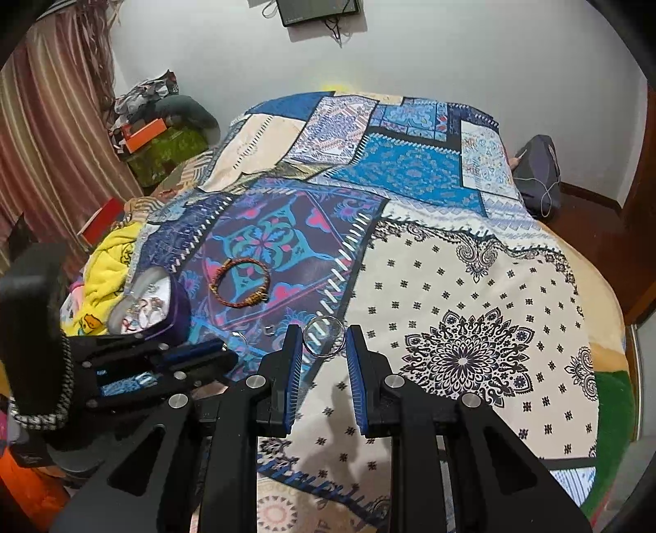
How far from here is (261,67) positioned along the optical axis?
1092 mm

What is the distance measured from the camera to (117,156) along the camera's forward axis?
1.228 meters

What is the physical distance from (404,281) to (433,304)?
3.3 centimetres

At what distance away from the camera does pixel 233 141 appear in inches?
22.72

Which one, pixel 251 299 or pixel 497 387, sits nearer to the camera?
pixel 497 387

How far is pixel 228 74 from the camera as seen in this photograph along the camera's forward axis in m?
1.151

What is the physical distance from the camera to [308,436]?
153 millimetres

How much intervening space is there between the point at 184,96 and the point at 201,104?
0.177 meters

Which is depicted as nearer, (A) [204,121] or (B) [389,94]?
(B) [389,94]

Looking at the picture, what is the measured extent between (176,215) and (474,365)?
49.3cm

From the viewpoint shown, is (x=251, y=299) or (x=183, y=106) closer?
(x=251, y=299)

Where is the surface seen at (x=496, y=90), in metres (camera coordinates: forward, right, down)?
(0.807, 0.911, -0.930)

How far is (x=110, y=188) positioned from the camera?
4.237ft

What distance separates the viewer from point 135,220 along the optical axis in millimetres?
751

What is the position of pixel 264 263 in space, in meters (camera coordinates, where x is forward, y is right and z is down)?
(0.252, -0.055, -0.008)

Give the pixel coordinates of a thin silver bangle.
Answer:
(325, 335)

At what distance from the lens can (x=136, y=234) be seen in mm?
497

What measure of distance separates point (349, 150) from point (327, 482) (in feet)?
1.858
